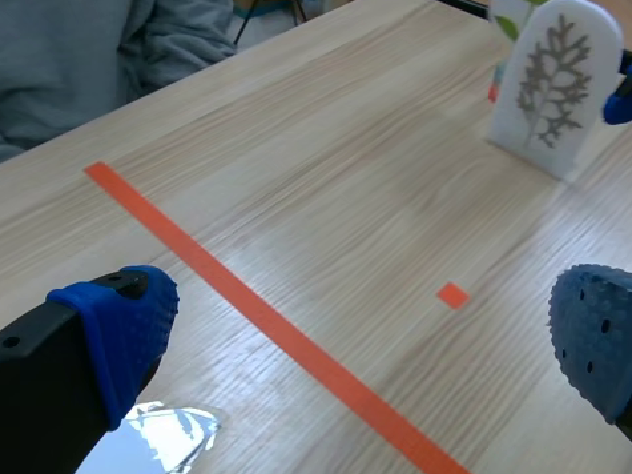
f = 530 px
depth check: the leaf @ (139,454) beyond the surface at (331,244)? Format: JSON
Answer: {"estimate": false}
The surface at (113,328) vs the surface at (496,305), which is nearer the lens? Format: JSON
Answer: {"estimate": "surface at (113,328)"}
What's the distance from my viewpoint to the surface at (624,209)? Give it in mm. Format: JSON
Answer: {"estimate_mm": 472}
